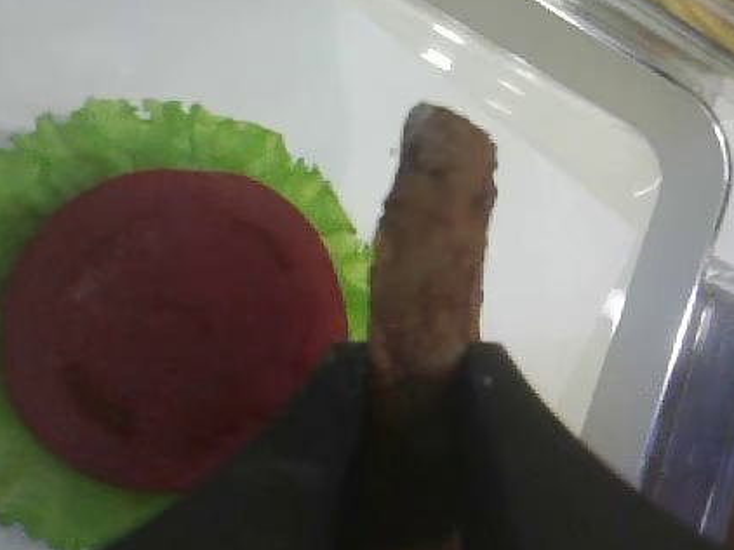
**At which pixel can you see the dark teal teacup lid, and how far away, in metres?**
I can't see the dark teal teacup lid here.

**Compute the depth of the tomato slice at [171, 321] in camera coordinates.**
Approximately 0.212 m.

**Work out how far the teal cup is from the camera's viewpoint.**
I can't tell, because I don't see any teal cup.

